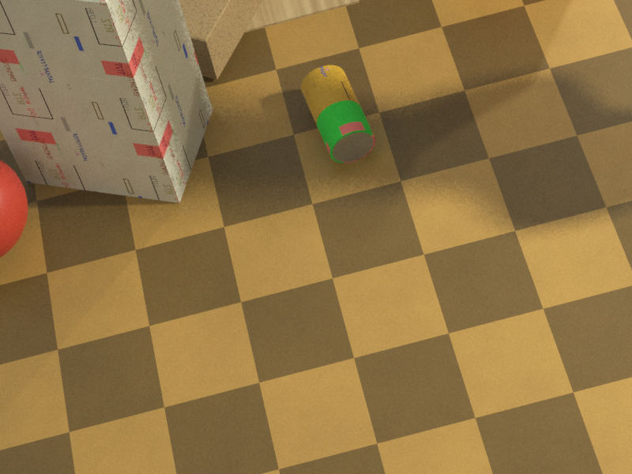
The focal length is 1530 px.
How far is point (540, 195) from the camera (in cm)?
80.2
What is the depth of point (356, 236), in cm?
80.3
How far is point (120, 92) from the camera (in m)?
0.754
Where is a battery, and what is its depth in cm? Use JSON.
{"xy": [337, 114], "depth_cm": 81.7}
